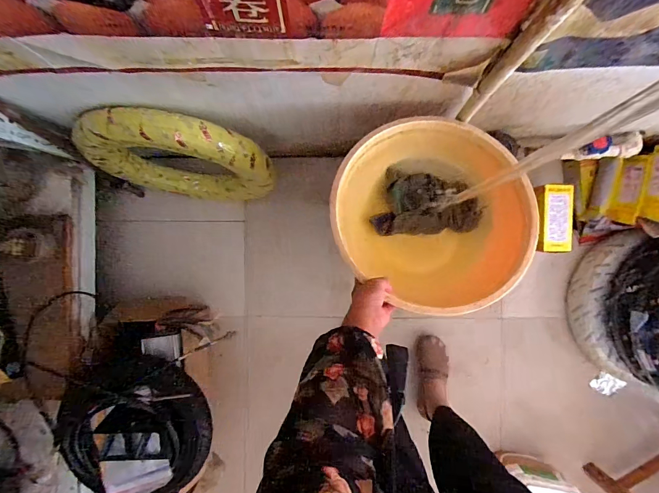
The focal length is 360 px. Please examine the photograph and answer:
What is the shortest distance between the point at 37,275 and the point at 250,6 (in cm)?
91.1

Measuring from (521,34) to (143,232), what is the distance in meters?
1.224

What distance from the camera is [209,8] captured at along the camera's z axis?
0.414 metres

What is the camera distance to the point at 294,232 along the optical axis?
129.8 cm

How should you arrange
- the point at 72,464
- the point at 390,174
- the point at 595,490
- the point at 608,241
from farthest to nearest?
the point at 595,490, the point at 608,241, the point at 72,464, the point at 390,174

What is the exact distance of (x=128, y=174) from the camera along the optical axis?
3.331 ft

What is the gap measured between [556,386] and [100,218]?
1.590 metres

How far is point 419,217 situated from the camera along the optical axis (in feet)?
2.509

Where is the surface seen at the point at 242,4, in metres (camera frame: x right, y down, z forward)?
(-0.097, -0.270, 0.402)

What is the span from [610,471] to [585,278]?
69.0 cm

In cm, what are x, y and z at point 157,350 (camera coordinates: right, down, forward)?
(-42.9, 26.1, 90.2)

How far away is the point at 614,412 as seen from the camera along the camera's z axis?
1223 mm

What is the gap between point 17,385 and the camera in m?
0.919

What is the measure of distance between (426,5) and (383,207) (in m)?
0.428

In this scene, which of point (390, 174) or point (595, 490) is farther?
point (595, 490)

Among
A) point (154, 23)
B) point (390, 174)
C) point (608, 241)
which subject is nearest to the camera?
point (154, 23)

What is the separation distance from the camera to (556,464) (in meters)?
1.257

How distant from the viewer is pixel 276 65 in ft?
1.739

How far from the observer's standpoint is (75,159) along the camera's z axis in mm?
906

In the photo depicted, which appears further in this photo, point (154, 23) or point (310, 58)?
point (310, 58)

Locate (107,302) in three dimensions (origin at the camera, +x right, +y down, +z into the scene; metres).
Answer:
(-0.658, 0.167, 1.069)

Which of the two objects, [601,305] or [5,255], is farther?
[601,305]

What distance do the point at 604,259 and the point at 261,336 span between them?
1100 millimetres
